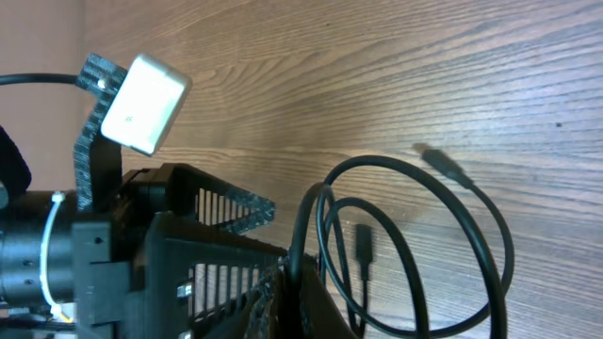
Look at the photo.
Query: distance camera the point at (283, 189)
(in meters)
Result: 0.405 meters.
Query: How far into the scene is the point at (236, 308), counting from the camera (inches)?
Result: 5.3 inches.
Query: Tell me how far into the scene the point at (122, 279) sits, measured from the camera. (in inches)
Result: 4.8 inches.
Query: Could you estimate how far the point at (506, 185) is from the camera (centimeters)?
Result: 27.0 centimeters.
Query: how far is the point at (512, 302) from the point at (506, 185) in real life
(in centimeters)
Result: 10.3 centimeters.
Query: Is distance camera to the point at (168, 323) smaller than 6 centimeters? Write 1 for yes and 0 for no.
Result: 0
